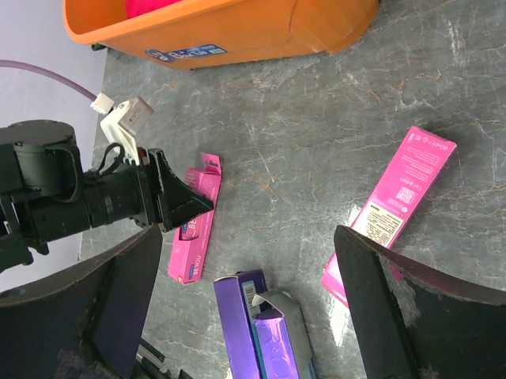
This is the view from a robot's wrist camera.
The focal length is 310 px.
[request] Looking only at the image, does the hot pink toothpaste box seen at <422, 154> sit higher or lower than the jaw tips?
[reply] higher
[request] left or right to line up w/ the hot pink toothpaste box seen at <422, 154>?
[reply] right
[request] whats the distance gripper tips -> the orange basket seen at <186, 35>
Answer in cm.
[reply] 25.8 cm
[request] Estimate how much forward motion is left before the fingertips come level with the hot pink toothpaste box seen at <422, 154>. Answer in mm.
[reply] 109 mm
